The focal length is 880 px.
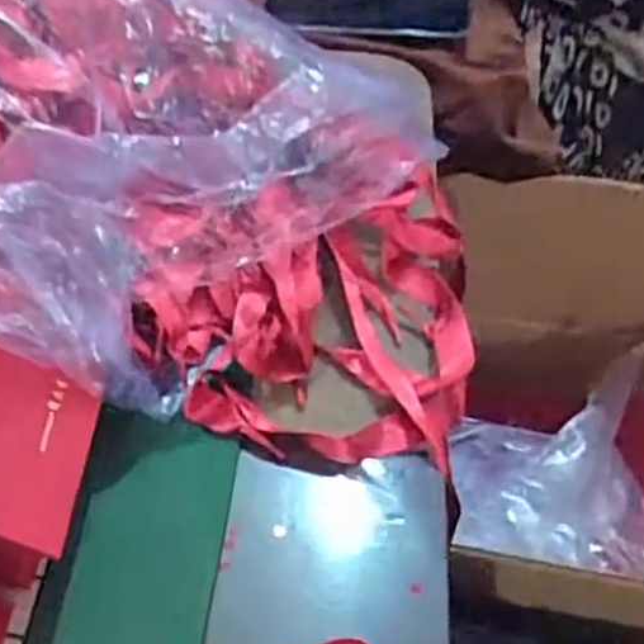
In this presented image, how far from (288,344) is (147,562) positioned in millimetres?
139

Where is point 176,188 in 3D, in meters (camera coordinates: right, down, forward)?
(-0.071, -0.064, 0.435)

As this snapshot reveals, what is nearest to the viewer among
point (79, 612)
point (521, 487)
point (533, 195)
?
point (79, 612)

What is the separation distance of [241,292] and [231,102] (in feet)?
0.332

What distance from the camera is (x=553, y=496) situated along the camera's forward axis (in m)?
0.616

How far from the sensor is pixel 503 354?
0.898 metres

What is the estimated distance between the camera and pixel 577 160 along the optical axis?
88.9 cm

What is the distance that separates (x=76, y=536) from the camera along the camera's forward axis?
1.368ft

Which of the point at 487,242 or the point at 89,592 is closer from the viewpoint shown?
the point at 89,592

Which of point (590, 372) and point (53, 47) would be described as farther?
point (590, 372)

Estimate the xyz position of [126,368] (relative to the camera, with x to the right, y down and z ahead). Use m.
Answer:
(-0.097, 0.023, 0.430)

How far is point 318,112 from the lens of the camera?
1.541 ft

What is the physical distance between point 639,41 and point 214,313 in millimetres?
527

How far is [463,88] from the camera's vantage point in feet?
2.242

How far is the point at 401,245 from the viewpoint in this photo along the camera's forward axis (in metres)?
0.548

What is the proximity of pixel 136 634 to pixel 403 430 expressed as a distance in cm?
17.5

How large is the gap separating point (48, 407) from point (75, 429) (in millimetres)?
17

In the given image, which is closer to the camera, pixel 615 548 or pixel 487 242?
pixel 615 548

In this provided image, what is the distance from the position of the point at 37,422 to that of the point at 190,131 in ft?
0.575

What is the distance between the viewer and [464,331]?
0.505 metres

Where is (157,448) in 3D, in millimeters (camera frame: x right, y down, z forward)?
(-85, 65, 446)

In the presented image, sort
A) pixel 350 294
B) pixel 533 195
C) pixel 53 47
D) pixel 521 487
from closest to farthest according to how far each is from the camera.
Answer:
pixel 53 47 → pixel 350 294 → pixel 521 487 → pixel 533 195

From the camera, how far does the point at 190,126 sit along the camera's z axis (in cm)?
47.1
